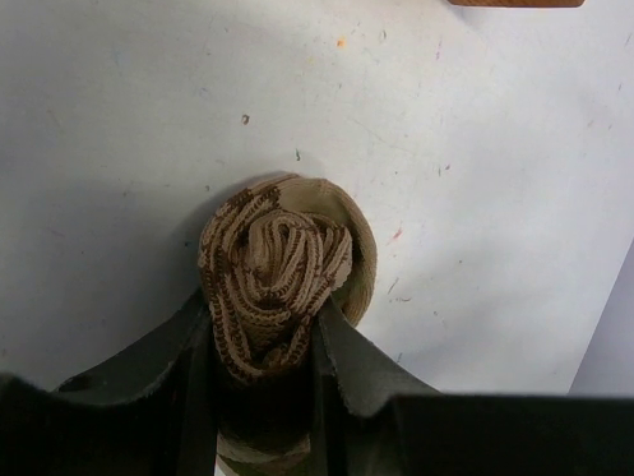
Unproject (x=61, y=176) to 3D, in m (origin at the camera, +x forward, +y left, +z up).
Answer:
(0.112, 0.059, 0.014)

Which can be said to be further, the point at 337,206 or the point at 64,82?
the point at 337,206

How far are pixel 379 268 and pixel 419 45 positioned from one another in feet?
0.308

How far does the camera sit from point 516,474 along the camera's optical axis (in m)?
0.032

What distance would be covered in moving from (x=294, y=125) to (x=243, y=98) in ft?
0.075

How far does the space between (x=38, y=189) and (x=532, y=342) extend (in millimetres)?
427

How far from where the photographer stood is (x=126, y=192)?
4.94 inches

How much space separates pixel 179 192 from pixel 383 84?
89 mm

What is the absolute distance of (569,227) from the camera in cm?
40.5

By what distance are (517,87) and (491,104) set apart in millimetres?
25

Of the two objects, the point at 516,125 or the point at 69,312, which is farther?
the point at 516,125

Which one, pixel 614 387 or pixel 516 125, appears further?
pixel 614 387

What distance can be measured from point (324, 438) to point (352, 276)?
0.082 metres

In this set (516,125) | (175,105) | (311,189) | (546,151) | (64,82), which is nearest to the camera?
(64,82)

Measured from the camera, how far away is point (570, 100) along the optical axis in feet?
1.038

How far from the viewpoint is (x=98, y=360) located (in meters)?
0.136

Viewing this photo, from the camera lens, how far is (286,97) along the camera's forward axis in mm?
153

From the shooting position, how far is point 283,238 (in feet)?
0.436

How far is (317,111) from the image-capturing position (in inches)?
6.45

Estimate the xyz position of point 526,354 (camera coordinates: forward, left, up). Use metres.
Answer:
(0.441, -0.180, -0.100)

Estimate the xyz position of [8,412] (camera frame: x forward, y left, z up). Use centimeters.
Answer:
(3.4, 2.2, -1.3)

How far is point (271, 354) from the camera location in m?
0.123

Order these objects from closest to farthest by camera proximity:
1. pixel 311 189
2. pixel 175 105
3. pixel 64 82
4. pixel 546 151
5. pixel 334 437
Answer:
pixel 334 437
pixel 64 82
pixel 175 105
pixel 311 189
pixel 546 151
